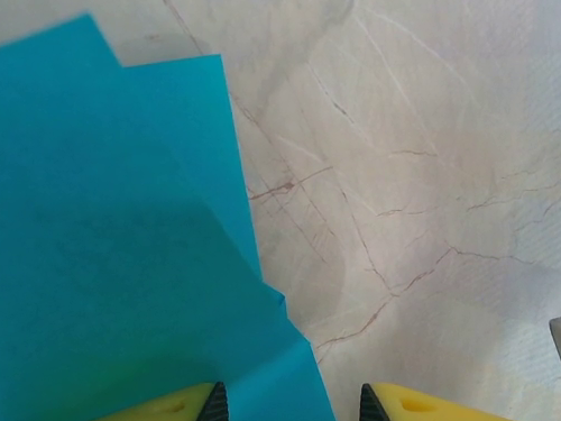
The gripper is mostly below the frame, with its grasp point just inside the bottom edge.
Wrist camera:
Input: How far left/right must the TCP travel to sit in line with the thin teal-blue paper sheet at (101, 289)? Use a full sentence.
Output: Centering the tool tip on the thin teal-blue paper sheet at (101, 289) calls for a sideways translation of 3.1 cm left.
